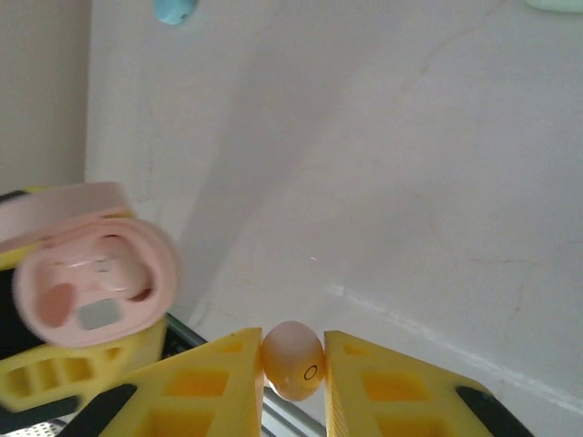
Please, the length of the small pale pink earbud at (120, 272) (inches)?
0.8

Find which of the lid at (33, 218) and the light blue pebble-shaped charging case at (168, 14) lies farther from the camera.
light blue pebble-shaped charging case

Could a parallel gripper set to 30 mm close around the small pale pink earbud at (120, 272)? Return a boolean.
True

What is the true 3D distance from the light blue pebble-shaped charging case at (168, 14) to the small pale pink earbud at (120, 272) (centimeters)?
41.1

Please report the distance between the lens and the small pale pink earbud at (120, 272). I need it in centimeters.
11.3

